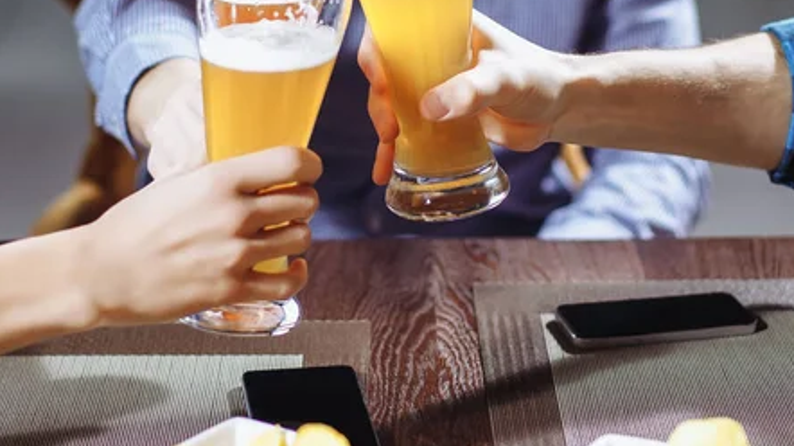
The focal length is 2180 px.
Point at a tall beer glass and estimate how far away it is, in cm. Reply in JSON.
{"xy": [268, 38], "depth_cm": 124.7}
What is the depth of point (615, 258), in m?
1.541
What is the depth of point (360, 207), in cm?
193.4
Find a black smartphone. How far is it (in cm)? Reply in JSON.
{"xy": [656, 321], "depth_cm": 141.8}
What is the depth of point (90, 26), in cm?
188.8
